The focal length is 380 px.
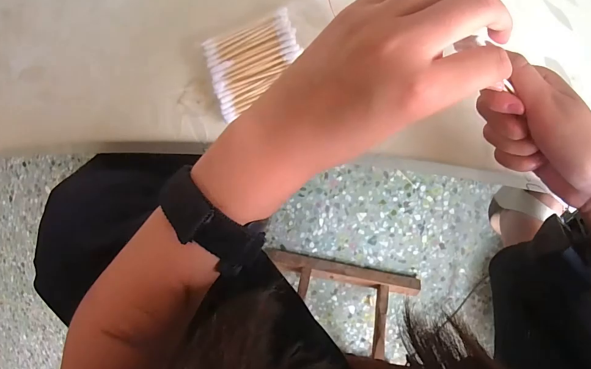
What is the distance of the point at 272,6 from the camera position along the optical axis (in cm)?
28.0

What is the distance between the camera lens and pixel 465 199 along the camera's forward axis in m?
0.69

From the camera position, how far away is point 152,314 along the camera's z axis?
0.615 ft

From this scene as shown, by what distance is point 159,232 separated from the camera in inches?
7.66

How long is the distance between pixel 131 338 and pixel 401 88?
0.19 meters

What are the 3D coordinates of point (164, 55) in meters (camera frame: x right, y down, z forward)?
(-0.111, -0.113, 0.297)

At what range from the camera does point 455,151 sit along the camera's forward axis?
30.0 cm

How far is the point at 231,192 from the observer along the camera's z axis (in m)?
0.18

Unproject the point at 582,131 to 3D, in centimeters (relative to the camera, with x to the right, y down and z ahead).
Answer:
(15.0, -3.6, 15.7)

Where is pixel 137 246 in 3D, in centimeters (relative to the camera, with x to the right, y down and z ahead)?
(-9.0, 3.2, 19.8)

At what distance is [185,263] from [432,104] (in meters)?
0.14

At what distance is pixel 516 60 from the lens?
0.573 ft

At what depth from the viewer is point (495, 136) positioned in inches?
8.26

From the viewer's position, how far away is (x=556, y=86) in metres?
0.17
